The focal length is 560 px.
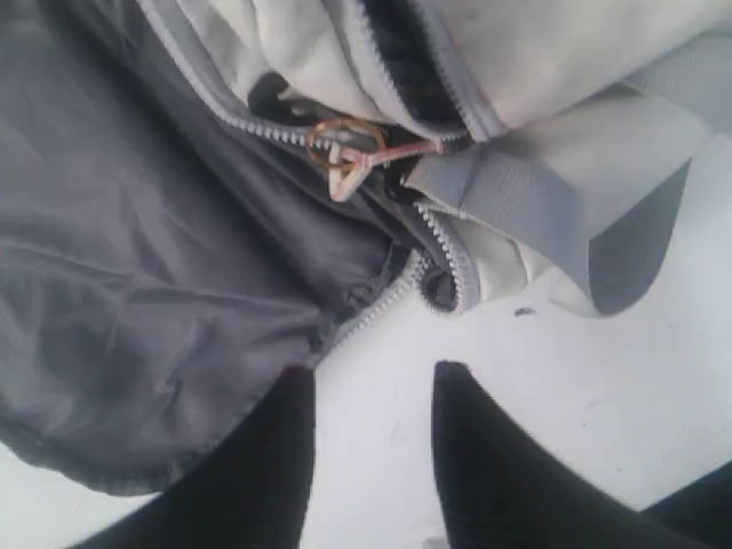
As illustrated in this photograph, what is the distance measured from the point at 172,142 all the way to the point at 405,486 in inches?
8.20

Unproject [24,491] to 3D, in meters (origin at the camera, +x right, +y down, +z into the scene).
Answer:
(-0.156, 0.111, 0.260)

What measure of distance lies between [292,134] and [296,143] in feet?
0.05

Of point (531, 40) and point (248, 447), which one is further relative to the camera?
point (531, 40)

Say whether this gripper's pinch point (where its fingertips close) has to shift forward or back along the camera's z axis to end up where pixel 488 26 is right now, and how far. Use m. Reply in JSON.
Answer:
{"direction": "forward", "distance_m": 0.039}

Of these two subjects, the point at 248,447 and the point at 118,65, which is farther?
the point at 118,65

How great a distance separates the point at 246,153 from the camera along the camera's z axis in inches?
9.34

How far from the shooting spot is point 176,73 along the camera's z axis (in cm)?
22.5

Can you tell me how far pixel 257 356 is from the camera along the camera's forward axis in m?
0.26

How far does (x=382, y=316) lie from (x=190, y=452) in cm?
10.9

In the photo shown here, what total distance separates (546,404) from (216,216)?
0.657 ft

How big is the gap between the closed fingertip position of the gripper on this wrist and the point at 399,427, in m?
0.18

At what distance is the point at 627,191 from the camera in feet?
0.73

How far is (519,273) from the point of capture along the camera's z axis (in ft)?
0.71

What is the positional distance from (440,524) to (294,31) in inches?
10.65

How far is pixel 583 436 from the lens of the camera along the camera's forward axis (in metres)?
0.32

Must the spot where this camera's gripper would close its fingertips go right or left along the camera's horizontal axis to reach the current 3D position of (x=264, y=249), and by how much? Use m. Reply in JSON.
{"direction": "left", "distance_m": 0.045}

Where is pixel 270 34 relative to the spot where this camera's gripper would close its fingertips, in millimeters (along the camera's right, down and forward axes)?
(-25, -84, 19)

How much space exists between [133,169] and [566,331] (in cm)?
22.4

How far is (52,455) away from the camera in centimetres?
25.1

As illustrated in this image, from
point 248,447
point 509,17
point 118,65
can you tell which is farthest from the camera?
point 118,65

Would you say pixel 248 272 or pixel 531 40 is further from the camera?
pixel 248 272

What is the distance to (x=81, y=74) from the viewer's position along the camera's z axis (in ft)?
0.70

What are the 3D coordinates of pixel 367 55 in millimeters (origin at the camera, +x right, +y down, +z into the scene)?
(1, -50, 145)

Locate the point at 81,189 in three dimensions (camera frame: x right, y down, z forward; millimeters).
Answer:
(-110, -23, 221)

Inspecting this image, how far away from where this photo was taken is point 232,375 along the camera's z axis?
10.18 inches

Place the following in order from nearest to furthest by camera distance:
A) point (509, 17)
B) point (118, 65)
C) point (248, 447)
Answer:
point (248, 447) < point (509, 17) < point (118, 65)
